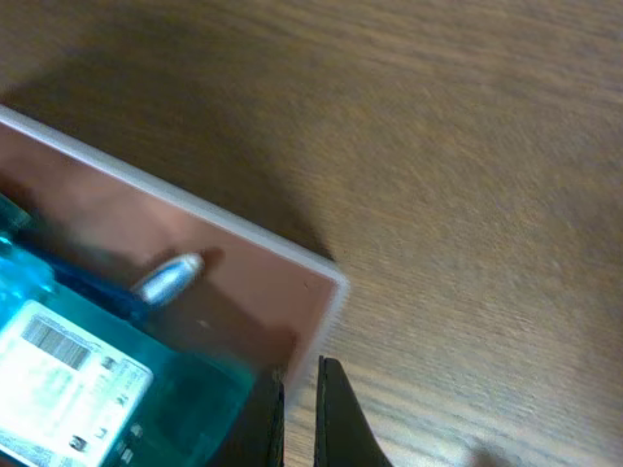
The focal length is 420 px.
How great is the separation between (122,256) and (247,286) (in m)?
0.06

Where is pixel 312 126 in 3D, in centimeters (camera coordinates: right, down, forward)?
(0.0, -5.0, 19.5)

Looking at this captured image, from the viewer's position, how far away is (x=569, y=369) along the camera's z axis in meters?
0.19

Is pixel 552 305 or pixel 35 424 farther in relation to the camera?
pixel 552 305

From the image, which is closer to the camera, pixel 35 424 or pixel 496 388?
pixel 35 424

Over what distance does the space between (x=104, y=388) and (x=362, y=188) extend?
0.14 meters

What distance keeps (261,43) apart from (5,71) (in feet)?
0.43

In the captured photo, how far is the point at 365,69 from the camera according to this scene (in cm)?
19.6

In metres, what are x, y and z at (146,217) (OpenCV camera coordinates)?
(-0.078, -0.008, 0.194)

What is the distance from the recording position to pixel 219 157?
19.6cm

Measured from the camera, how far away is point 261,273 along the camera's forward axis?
191 millimetres

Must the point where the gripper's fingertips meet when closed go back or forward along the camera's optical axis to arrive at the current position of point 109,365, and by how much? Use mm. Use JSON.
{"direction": "forward", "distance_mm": 61}

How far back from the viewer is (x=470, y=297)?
19.1cm

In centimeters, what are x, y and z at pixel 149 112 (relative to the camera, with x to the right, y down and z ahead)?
(-7.8, -5.8, 19.7)

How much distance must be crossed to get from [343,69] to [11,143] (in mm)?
165

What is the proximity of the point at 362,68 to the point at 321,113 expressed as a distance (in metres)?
0.03

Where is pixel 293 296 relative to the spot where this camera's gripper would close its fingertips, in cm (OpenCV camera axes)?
(-0.2, -0.6, 9.6)

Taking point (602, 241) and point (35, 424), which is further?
point (602, 241)

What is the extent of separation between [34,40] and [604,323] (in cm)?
29.9

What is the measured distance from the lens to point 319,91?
0.20 metres

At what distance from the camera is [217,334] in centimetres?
19.1

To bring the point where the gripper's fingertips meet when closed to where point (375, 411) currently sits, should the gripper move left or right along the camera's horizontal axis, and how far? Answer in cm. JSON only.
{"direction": "right", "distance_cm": 3.5}

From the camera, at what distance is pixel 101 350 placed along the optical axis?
0.512 ft

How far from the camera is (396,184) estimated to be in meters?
0.19

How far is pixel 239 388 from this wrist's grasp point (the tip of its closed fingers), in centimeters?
9.8
